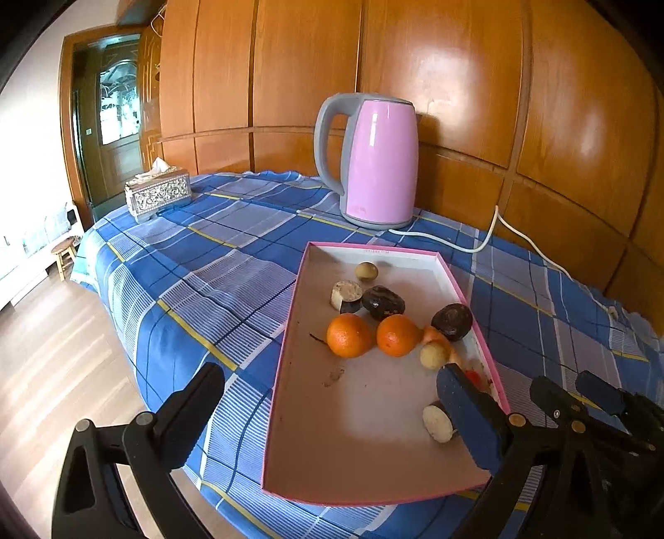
1. How far off is the surface at (291,261) from whoever took this picture?
35.9 centimetres
2. How far away does the surface at (431,147) sit from the point where this was shot?
48.1 centimetres
3. Checking: how far is the surface at (460,172) from my camera right now?
47.4 centimetres
4. Under 15 centimetres from the camera, the surface at (325,271)?
no
5. What's the distance to the surface at (447,190) from the camera position?
51.3 centimetres
6. Could you check which is nearer to the camera, the surface at (179,421) or the surface at (476,207)?
the surface at (179,421)
